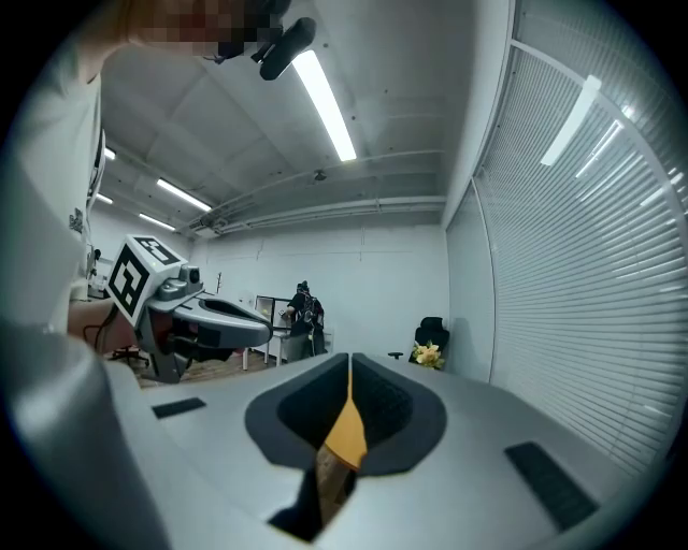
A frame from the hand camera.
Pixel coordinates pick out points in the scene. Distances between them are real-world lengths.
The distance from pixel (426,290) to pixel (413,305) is 0.30 m.
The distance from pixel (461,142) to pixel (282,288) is 3.50 m.
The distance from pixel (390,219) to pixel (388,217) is 0.06 m.
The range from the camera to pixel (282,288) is 3.08 m.
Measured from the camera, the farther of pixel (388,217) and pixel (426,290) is pixel (388,217).
